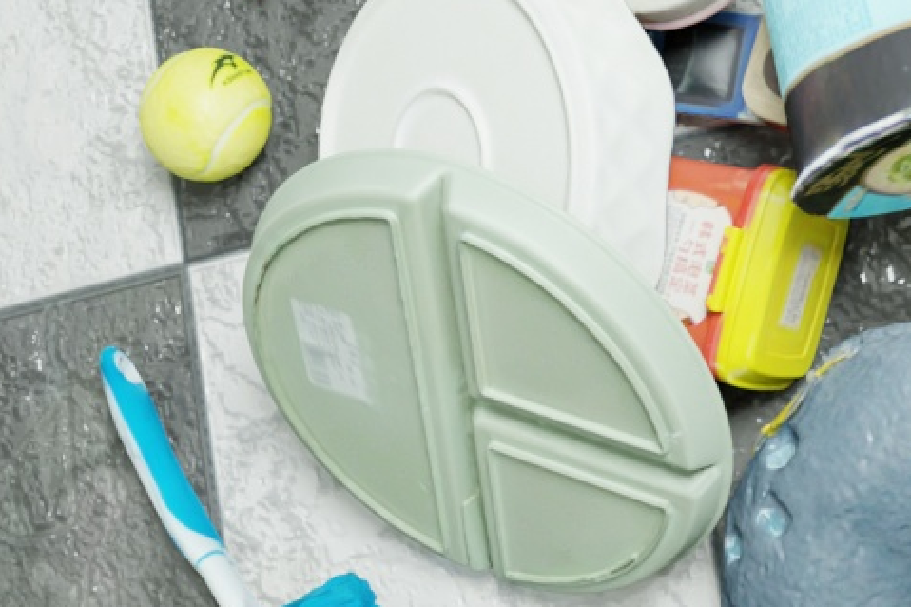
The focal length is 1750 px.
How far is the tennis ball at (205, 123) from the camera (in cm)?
85.9
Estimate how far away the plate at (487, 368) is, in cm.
72.2
